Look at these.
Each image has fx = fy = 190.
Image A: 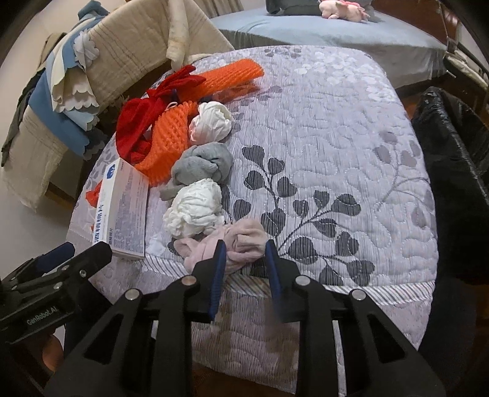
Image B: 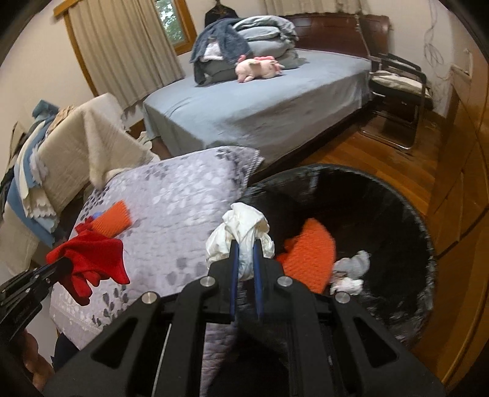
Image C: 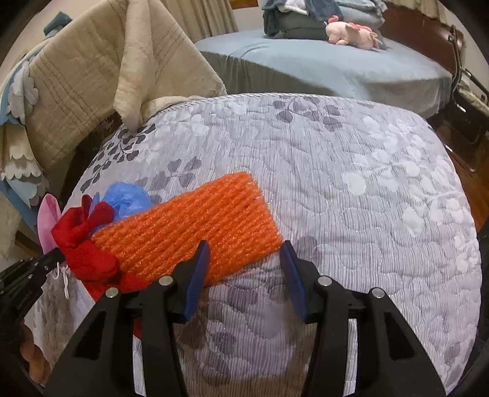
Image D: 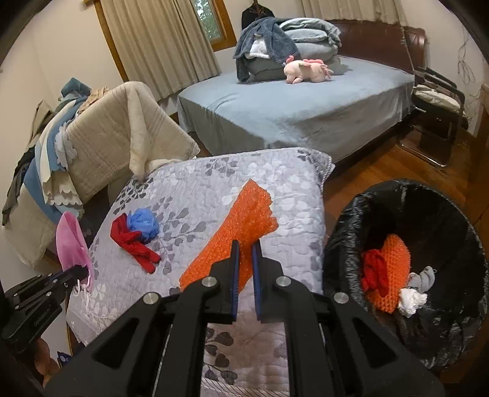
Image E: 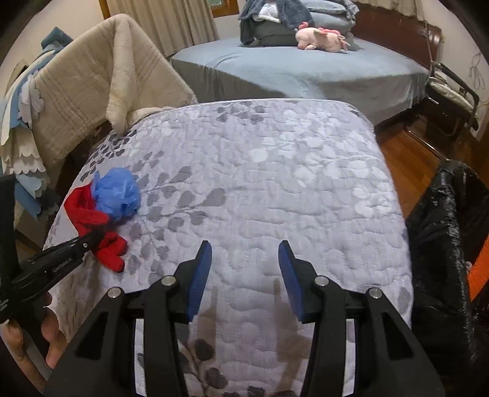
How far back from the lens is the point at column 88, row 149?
146.7 cm.
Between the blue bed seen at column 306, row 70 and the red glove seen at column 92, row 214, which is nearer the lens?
The red glove.
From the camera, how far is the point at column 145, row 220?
20.0 cm.
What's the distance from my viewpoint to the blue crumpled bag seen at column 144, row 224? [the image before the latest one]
34.4 cm.
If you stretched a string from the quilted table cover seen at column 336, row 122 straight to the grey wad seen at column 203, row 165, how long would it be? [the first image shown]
16.3 cm.
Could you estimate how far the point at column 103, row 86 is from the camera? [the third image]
24.9 cm.
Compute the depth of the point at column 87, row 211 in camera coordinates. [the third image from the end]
12.9 cm.
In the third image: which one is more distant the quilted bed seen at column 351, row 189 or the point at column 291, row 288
The quilted bed seen at column 351, row 189.
